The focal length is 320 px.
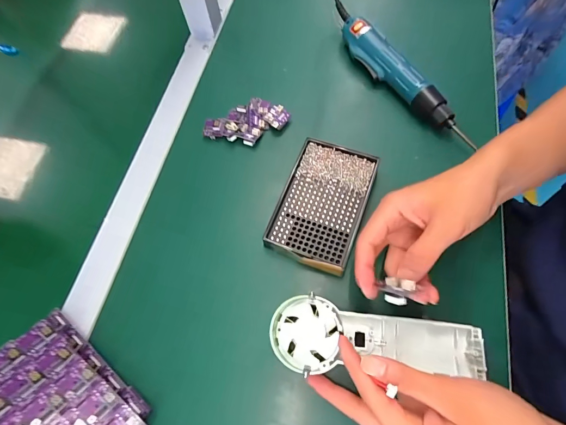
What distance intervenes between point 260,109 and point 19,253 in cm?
88.9

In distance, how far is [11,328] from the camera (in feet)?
2.786

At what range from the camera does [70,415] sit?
0.258 meters

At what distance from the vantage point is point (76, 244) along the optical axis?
993mm

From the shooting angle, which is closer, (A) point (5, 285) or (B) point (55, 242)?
(A) point (5, 285)

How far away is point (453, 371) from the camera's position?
0.883 ft

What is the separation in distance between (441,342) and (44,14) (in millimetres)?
925

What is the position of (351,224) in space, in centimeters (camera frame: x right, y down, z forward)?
(7.3, 1.3, 33.7)

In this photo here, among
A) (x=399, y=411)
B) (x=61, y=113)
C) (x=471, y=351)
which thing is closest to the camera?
(x=399, y=411)

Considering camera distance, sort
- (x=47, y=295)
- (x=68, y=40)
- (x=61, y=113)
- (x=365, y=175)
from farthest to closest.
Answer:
1. (x=47, y=295)
2. (x=61, y=113)
3. (x=68, y=40)
4. (x=365, y=175)

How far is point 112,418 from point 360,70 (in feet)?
1.521

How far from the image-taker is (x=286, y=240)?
33.5 centimetres

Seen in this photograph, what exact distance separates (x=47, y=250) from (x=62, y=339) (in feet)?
2.679

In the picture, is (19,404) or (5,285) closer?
(19,404)

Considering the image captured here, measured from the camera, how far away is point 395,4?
67.8 cm

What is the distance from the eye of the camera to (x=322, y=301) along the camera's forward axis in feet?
0.951

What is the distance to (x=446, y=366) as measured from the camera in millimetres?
272

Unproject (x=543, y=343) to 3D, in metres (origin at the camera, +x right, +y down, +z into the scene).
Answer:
(0.276, 0.138, 0.335)

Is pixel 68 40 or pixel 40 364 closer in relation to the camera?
pixel 40 364

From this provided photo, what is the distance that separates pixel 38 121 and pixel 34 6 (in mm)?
272

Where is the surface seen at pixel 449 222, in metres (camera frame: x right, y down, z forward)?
(0.132, 0.008, 0.252)

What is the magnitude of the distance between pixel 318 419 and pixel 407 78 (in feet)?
1.256

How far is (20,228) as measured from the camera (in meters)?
0.882
